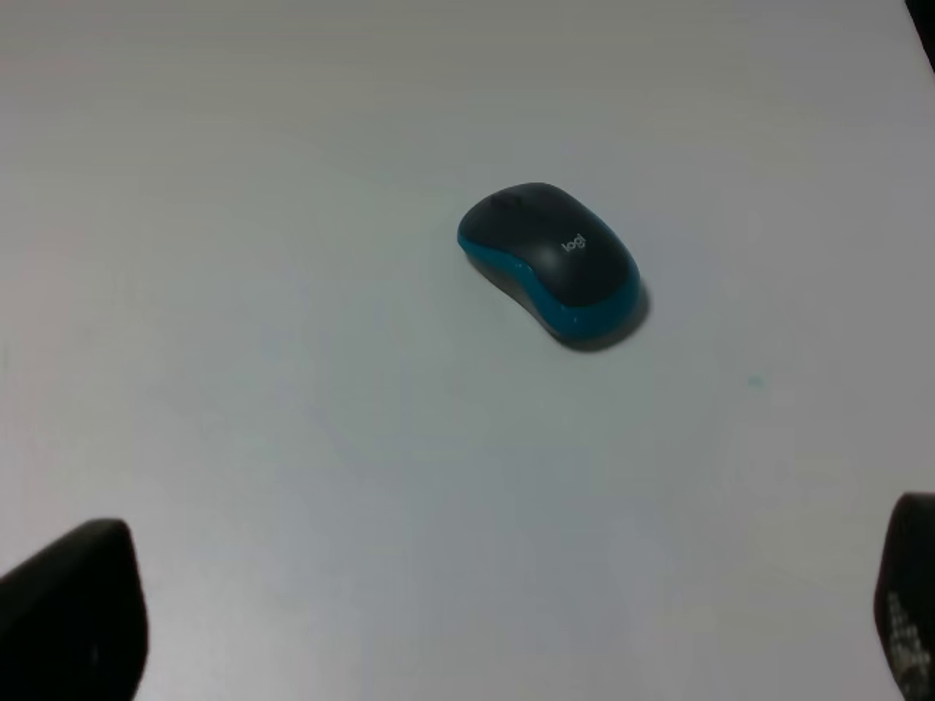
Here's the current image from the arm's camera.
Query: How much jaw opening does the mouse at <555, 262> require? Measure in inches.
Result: 2.1
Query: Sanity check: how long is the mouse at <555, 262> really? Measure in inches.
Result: 3.5
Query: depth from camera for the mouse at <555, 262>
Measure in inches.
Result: 15.3
